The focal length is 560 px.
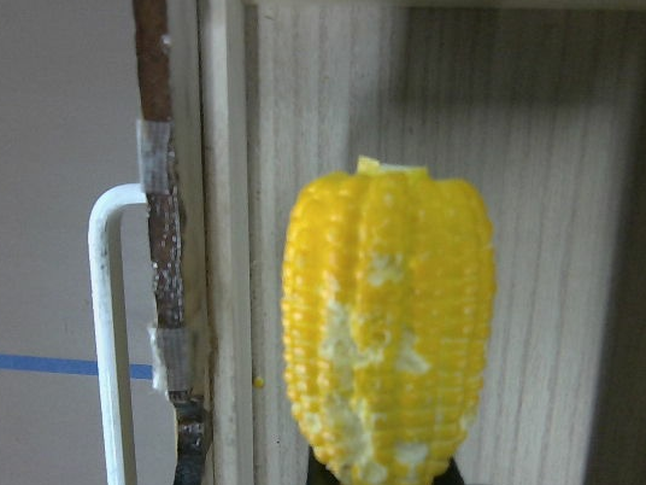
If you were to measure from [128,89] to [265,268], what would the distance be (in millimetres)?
169

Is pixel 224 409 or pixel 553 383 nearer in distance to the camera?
pixel 224 409

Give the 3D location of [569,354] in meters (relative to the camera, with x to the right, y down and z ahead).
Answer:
(0.108, 0.049, 0.241)

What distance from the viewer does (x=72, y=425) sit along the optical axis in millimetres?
369

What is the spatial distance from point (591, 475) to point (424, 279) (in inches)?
7.85

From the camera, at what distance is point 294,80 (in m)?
0.22

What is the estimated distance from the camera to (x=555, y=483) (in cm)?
25.2

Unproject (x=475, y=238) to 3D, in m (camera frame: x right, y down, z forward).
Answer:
(0.032, -0.001, 0.117)

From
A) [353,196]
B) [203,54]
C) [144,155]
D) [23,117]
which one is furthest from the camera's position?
[23,117]

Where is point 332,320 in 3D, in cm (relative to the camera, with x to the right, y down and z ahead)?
(0.2, 1.6, 11.5)

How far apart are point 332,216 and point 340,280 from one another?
0.01m

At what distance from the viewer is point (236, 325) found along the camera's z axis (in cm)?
20.5

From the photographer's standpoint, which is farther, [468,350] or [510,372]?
[510,372]

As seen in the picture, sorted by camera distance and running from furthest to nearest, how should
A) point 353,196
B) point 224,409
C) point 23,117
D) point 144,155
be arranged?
point 23,117, point 224,409, point 144,155, point 353,196

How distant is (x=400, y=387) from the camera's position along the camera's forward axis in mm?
115

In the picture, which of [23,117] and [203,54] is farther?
[23,117]

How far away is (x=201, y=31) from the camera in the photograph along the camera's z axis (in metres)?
0.18

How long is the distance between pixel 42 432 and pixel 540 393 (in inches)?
12.40

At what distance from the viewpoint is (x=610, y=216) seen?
0.753 ft

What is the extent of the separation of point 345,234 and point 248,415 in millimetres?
145

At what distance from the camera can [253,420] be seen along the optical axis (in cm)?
24.5

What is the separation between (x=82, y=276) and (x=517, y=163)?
0.27 m

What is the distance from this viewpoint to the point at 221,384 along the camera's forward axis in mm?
203
